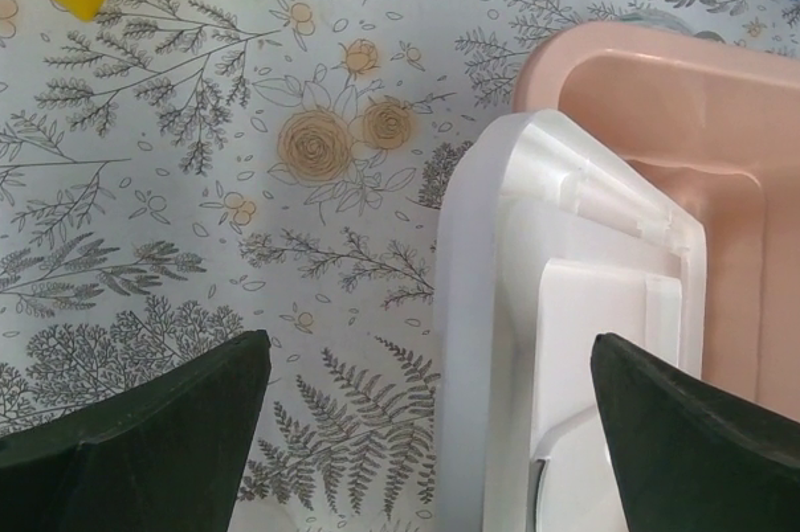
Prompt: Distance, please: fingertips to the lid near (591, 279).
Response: 8.0 centimetres

